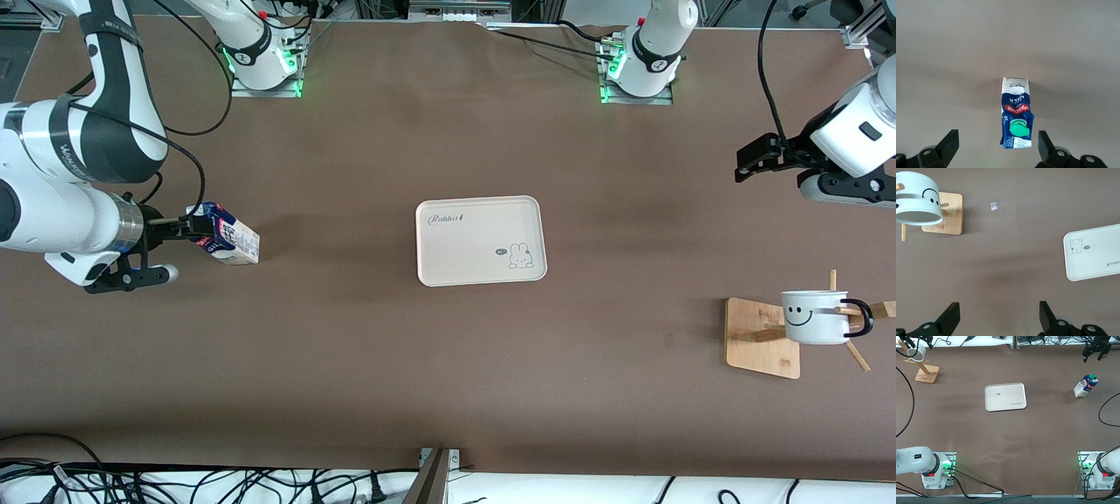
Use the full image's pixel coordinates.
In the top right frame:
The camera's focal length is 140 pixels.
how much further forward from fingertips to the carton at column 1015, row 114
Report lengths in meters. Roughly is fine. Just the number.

0.09

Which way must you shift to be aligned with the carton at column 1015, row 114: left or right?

right

